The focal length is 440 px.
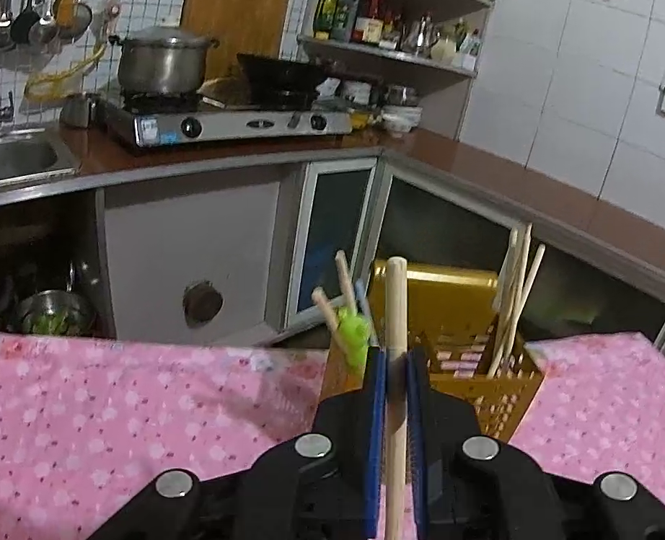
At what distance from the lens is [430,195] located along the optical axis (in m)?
1.349

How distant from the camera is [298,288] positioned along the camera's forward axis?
147.4cm

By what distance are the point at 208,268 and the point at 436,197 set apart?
0.712 m

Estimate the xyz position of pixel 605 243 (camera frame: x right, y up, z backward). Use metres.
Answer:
(0.698, 0.065, -0.993)

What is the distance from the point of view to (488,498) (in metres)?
0.068

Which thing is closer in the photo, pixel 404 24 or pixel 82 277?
pixel 82 277

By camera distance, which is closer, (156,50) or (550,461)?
(550,461)

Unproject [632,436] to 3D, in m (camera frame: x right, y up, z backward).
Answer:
(0.344, -0.204, -0.412)

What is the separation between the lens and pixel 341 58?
1764 mm

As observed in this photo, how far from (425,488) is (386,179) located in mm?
1413

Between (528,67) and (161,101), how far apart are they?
53.65 inches

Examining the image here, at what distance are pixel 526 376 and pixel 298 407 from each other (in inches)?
8.32

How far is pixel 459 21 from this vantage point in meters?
1.615

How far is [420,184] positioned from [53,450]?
1.241 meters

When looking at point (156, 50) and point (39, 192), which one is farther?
point (156, 50)

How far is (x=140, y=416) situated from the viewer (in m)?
0.358

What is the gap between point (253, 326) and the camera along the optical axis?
4.933 feet

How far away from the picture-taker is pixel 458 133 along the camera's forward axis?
1.825 m

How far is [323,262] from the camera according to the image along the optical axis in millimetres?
1511

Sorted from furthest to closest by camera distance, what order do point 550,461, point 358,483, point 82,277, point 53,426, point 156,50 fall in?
point 82,277
point 156,50
point 550,461
point 53,426
point 358,483

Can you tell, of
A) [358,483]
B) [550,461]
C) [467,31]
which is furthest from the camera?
[467,31]

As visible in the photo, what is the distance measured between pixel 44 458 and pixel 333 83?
5.539ft

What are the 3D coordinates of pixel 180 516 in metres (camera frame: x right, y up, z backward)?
(-0.027, -0.041, -0.064)
